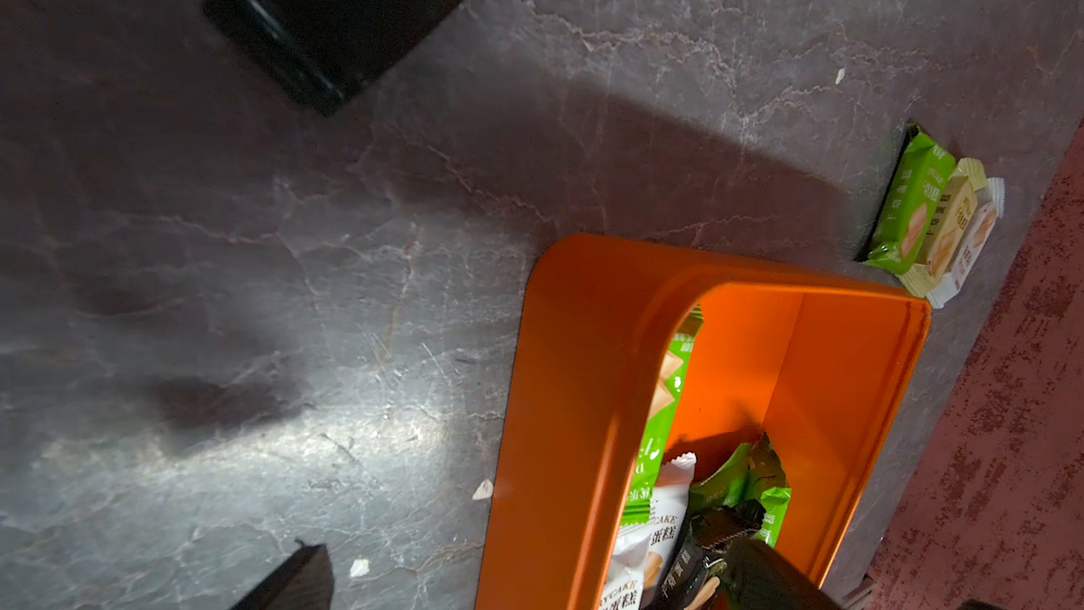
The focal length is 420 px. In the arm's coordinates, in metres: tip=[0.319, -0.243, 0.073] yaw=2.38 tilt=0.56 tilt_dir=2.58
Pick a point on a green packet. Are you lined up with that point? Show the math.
Green packet: at (924, 168)
Spot straight below the gripper: (438, 424)
Error right in the picture ≈ 0.295 m
Error up in the picture ≈ 0.074 m
Picture right, in the arm's axes = (cos(yaw), sin(yaw)) = (cos(2.38), sin(2.38)) = (-0.724, 0.690)
Picture up, in the arm's axes = (-sin(yaw), cos(yaw)) = (-0.690, -0.724)
Move = error right × picture right + error up × picture up = 0.295 × (-0.724, 0.690) + 0.074 × (-0.690, -0.724) = (-0.265, 0.150) m
Goal = tip + move = (0.319, -0.243) + (-0.265, 0.150) = (0.054, -0.093) m
Length of the move = √((-0.265)² + 0.150²) = 0.305 m
Lined up (within 0.02 m)? 0.305 ≥ 0.02, so no
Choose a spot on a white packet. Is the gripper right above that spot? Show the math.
White packet: at (671, 493)
Spot straight below the gripper: (438, 424)
Error right in the picture ≈ 0.107 m
Error up in the picture ≈ -0.064 m
Picture right, in the arm's axes = (cos(yaw), sin(yaw)) = (cos(2.38), sin(2.38)) = (-0.724, 0.690)
Picture up, in the arm's axes = (-sin(yaw), cos(yaw)) = (-0.690, -0.724)
Move = error right × picture right + error up × picture up = 0.107 × (-0.724, 0.690) + (-0.064) × (-0.690, -0.724) = (-0.033, 0.120) m
Goal = tip + move = (0.319, -0.243) + (-0.033, 0.120) = (0.286, -0.123) m
Length of the move = √((-0.033)² + 0.120²) = 0.124 m
Lined up (within 0.02 m)? 0.124 ≥ 0.02, so no
